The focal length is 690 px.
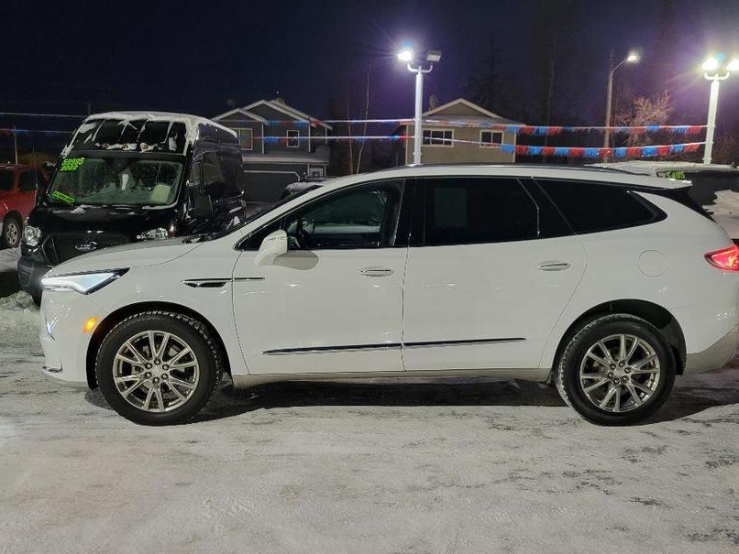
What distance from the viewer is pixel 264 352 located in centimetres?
471

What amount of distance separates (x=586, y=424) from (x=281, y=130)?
42.2 metres

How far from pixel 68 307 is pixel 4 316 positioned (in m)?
4.05

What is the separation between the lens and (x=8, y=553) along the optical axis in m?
3.12

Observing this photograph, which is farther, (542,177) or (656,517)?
(542,177)

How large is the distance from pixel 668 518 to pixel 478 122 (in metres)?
37.7

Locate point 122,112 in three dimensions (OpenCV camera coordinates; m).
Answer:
(-3.56, -2.38, 10.06)

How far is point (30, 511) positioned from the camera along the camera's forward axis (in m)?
3.51

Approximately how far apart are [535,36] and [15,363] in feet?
162

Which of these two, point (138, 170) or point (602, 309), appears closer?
point (602, 309)

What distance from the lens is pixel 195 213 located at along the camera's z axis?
9082 mm

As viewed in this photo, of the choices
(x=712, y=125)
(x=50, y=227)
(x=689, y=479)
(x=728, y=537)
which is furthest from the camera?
(x=712, y=125)

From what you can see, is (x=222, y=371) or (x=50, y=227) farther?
(x=50, y=227)

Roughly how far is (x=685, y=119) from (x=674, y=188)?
181 feet

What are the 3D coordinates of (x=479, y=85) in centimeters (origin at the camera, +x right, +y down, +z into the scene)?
(1155, -2018, 7242)

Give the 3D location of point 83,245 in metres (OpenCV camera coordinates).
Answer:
(-3.34, -0.36, 8.17)

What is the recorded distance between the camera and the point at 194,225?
9.17 metres

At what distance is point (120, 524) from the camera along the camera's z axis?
133 inches

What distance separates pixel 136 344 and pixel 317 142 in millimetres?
43169

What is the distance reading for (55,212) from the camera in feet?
28.4

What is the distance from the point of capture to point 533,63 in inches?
1987

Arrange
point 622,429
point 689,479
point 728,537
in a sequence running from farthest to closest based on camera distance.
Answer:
point 622,429 → point 689,479 → point 728,537

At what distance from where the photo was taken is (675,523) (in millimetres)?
3359
